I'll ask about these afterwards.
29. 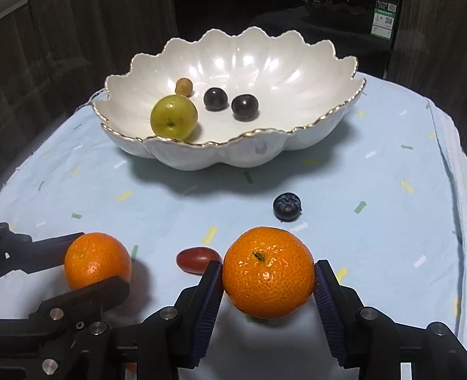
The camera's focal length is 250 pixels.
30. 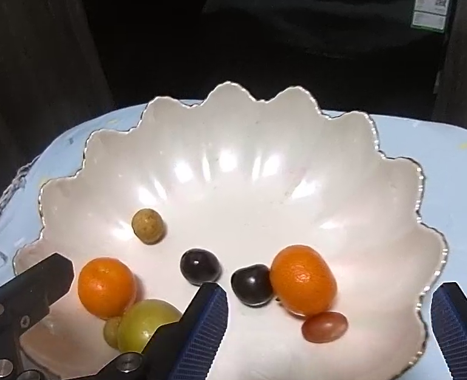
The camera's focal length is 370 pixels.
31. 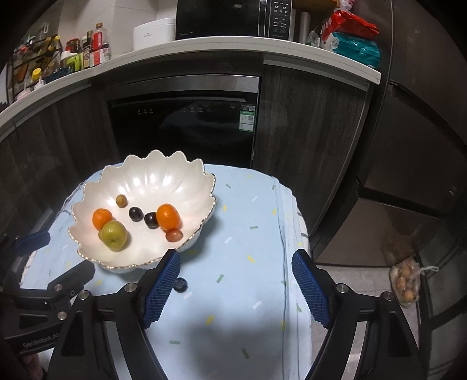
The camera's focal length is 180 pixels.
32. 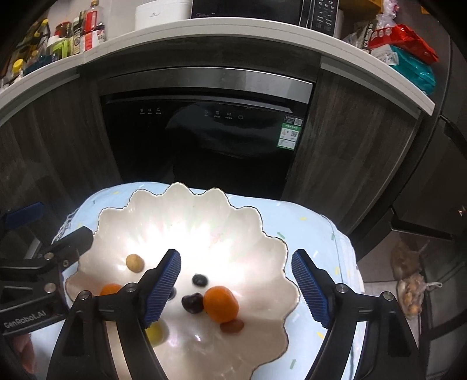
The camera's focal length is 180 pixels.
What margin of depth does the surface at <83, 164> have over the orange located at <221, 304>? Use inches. My estimate is 9.9 inches.
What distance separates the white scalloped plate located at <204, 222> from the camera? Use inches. Around 10.5 inches.
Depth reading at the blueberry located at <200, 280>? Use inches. Looks like 8.7 inches.
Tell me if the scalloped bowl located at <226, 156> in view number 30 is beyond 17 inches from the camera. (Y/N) N.
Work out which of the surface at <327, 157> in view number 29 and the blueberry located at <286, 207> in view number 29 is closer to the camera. Going with the blueberry located at <286, 207> in view number 29.
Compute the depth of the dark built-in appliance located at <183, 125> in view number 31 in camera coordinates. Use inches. Somewhere near 21.5 inches.
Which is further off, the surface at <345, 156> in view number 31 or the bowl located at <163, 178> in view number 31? That would be the surface at <345, 156> in view number 31.
